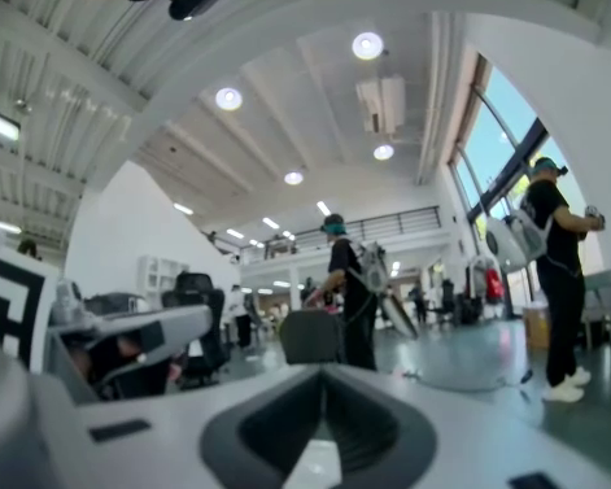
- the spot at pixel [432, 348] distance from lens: 2.34 m
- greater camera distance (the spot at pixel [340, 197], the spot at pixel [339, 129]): the spot at pixel [340, 197]
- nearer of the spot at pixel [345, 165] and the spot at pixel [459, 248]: the spot at pixel [459, 248]
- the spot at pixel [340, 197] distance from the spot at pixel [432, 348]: 5.77 m
